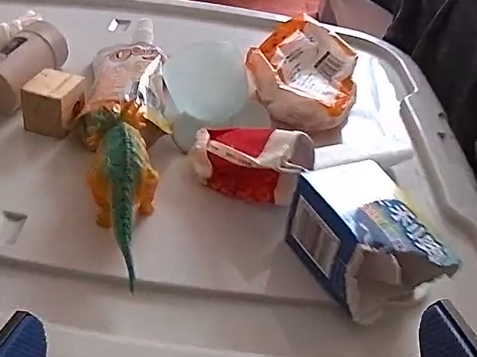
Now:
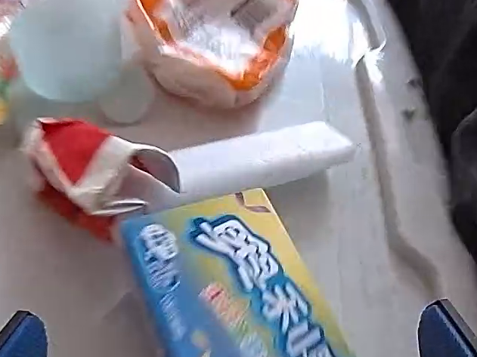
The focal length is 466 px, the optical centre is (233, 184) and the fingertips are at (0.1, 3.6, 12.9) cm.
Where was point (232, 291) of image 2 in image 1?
[373, 206]
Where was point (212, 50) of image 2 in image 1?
[310, 89]
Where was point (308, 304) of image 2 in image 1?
[414, 214]
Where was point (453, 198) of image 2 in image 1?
out of view
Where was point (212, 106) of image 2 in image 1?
[312, 127]
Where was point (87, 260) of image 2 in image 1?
[251, 219]
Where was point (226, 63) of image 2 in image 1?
[322, 97]
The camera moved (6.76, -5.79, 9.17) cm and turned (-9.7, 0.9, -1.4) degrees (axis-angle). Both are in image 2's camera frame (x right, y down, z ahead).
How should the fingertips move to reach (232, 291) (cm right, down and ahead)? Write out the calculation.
In image 1: (373, 206)
Lens distortion: small
Corrected for the turn = (373, 206) rotated by (9.7, -0.9, 1.4) degrees = (366, 130)
Parallax in y = 130 - 291 = -161 px
Pixels from centre = 130 - 184 = -54 px
Depth = (focal length * move down - pixels from centre * move ahead) / parallax = (466 * (-5.79) - (-54) * 9.17) / (-161) = (-2698.14 - (-495.18)) / (-161) = -2202.96 / (-161) = 13.7 cm
Right of the camera = (x - centre x) * depth / focal length = (232 - 233) * 13.7 / 466 = 0.0 cm
Down from the camera = (y - centre y) * depth / focal length = (291 - 184) * 13.7 / 466 = 3.1 cm
From the fingertips = (right, down, depth) - fingertips = (0.0, 3.1, 13.7) - (0.1, 3.6, 12.9) = (-0.1, -0.5, 0.8) cm
Between the fingers? maybe
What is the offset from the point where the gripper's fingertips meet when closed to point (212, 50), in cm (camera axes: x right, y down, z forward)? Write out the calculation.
In image 1: (310, 89)
Lens distortion: small
Corrected for the turn = (310, 89) rotated by (9.7, -0.9, 1.4) degrees = (310, 5)
Parallax in x = 310 - 212 = 98 px
Pixels from centre = 310 - 233 = 77 px
Depth = (focal length * move right - pixels from centre * move ahead) / parallax = (466 * 6.76 - 77 * 9.17) / 98 = (3150.16 - 706.09) / 98 = 2444.07 / 98 = 24.9 cm
Right of the camera ~ -1.1 cm
Down from the camera ~ -7.4 cm
From the fingertips = (right, down, depth) - fingertips = (-1.1, -7.4, 24.9) - (0.1, 3.6, 12.9) = (-1.2, -11.0, 12.0) cm
Between the fingers? no
